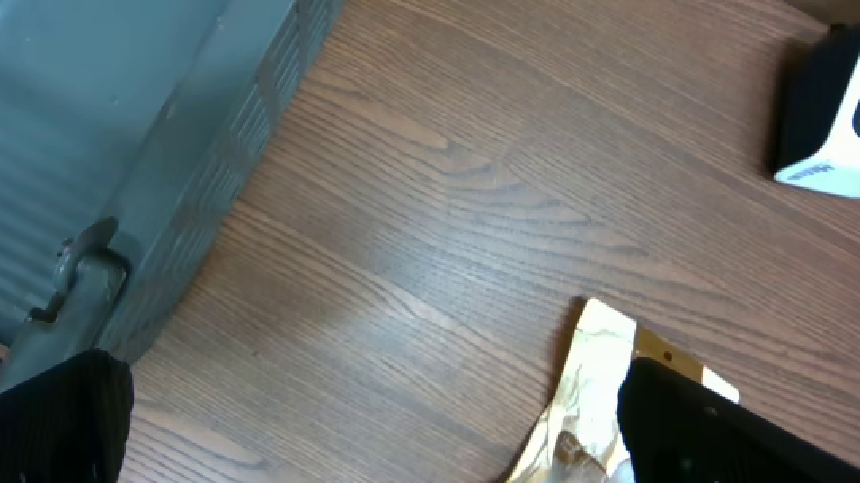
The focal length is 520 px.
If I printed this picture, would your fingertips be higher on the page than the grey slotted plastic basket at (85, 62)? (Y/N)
N

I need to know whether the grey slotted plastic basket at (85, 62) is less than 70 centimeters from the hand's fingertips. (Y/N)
Y

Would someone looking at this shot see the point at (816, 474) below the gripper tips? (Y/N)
Y

